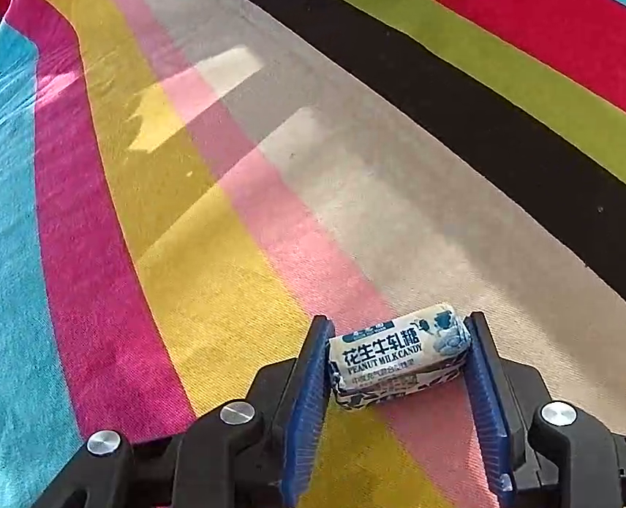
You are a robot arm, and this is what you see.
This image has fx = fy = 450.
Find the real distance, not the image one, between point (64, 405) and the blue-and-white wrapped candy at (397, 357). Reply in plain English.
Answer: In the real scene, point (64, 405) and the blue-and-white wrapped candy at (397, 357) are separated by 0.116 meters, point to point.
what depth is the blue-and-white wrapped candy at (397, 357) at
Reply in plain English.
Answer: The estimated depth of the blue-and-white wrapped candy at (397, 357) from the camera is 0.106 meters.
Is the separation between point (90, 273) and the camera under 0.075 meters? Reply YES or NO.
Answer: NO
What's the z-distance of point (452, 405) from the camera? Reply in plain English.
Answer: The camera sees point (452, 405) at a depth of 0.115 meters.
